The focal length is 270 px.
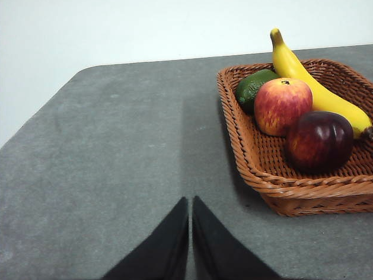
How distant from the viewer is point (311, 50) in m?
0.690

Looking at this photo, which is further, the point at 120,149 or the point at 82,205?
the point at 120,149

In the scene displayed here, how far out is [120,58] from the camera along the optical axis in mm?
706

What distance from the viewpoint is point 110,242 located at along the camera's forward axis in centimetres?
24.8

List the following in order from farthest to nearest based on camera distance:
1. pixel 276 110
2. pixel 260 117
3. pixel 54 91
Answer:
pixel 54 91 → pixel 260 117 → pixel 276 110

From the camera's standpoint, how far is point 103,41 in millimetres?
682

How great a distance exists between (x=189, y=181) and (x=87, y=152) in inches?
6.16

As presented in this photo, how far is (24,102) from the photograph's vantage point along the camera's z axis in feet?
2.519

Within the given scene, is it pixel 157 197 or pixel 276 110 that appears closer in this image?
pixel 157 197

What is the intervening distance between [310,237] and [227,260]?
195 millimetres

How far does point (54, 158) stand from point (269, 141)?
0.285 metres

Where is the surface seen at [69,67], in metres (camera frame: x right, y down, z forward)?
(-0.309, -0.190, 0.717)

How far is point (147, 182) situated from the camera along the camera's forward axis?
1.025 feet

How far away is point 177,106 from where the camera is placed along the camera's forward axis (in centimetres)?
47.3

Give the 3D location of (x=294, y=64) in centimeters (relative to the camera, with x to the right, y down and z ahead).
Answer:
(15.5, -10.9, 38.8)

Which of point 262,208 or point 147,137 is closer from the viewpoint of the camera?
point 262,208

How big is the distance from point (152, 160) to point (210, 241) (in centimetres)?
26.8

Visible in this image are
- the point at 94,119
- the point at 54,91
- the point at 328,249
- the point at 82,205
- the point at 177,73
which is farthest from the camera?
the point at 54,91

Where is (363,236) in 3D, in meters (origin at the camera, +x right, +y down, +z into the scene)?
(0.154, 0.084, 0.232)

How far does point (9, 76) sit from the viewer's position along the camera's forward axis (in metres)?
0.725

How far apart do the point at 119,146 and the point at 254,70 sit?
0.797ft

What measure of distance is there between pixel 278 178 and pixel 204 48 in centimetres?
55.9

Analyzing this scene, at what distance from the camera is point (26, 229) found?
268mm
